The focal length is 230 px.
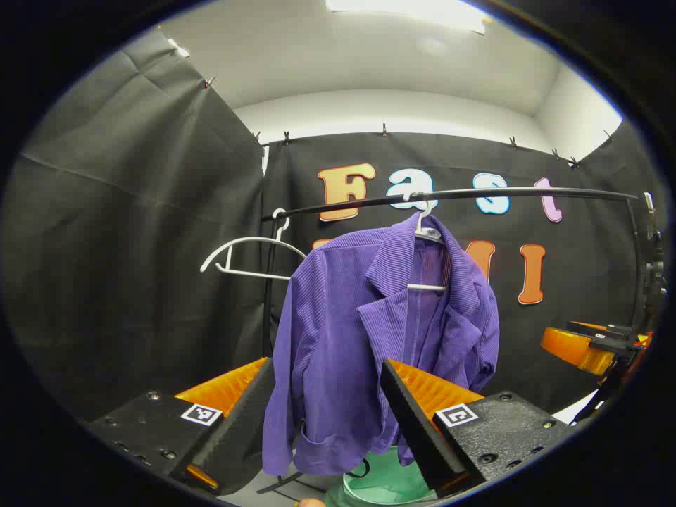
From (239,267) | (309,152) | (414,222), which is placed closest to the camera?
(414,222)

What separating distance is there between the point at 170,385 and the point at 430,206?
0.82m

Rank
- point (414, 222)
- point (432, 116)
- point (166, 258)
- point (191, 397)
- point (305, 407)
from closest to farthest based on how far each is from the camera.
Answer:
point (191, 397)
point (305, 407)
point (414, 222)
point (166, 258)
point (432, 116)

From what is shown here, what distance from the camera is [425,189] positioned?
3.069ft

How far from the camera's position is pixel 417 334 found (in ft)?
1.12

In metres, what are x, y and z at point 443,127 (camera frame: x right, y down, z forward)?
(0.680, -0.902, 1.103)

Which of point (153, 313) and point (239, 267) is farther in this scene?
point (239, 267)

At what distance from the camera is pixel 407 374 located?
115mm

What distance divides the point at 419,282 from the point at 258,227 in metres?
0.87

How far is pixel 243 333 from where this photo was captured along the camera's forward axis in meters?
0.84

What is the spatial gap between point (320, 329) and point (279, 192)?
3.201ft

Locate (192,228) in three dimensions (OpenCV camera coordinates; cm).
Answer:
(-44.3, -8.8, 58.2)

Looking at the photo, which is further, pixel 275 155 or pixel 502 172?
pixel 275 155

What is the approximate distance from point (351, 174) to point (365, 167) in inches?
3.48

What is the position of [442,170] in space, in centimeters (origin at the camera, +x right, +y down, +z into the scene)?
(51.0, -45.4, 94.3)

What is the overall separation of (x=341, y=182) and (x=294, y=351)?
0.93 meters

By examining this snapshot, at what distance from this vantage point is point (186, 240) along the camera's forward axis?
0.56 meters

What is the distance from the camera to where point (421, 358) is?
13.14 inches

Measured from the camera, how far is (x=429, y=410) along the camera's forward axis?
7.2cm

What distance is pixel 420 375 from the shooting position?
0.11m

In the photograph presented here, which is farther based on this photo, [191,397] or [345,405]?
[345,405]

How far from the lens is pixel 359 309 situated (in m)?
0.29

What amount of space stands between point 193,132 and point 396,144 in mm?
957
